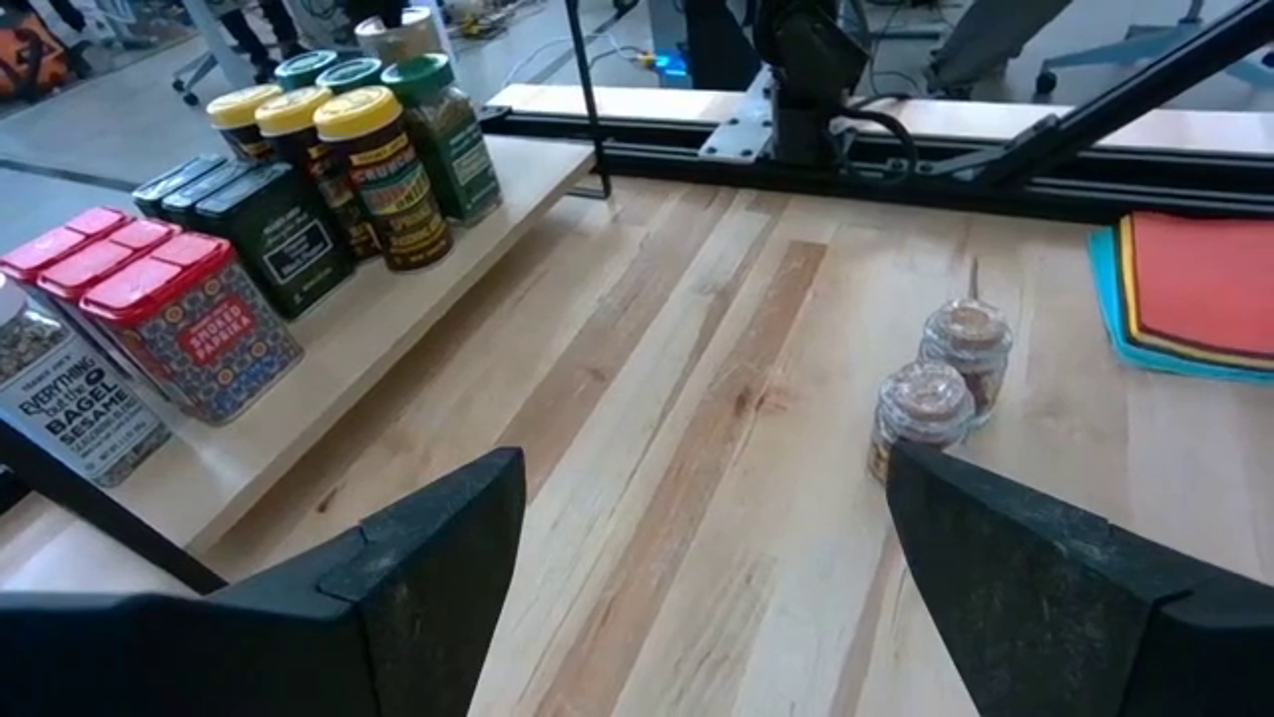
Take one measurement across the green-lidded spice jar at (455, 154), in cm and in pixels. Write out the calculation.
Real size ≈ 10.9 cm
Endpoints: (413, 60), (483, 217)
Apparent size = √((483 - 413)² + (217 - 60)²) = 172 px
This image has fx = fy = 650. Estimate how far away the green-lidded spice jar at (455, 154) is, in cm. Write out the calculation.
Distance = focal length × real size / apparent size = 650 × 10.9 / 172 = 41.2 cm
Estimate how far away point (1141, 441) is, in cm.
31.0
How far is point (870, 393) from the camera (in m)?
0.36
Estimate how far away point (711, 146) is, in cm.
54.0
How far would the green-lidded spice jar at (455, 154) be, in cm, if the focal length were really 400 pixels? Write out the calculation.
Distance = focal length × real size / apparent size = 400 × 10.9 / 172 = 25.3 cm
